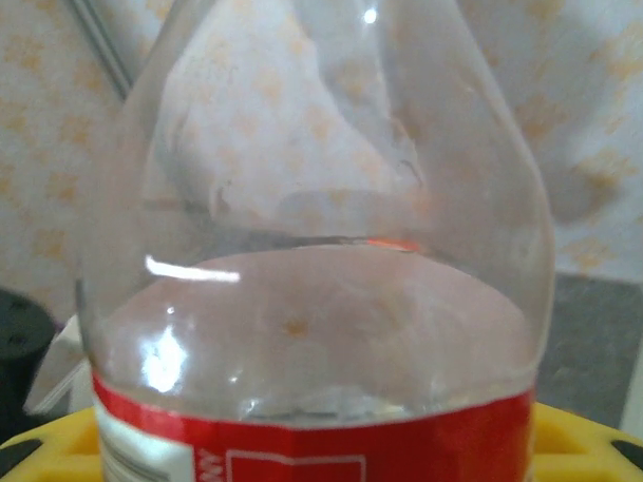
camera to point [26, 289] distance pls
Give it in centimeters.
64.5 centimeters
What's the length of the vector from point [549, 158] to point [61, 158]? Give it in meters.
0.707 meters
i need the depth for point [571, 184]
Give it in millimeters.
475 millimeters
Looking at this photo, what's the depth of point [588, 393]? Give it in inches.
16.8 inches
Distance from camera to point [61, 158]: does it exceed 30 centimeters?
Yes
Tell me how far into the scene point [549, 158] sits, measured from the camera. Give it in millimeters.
470 millimeters
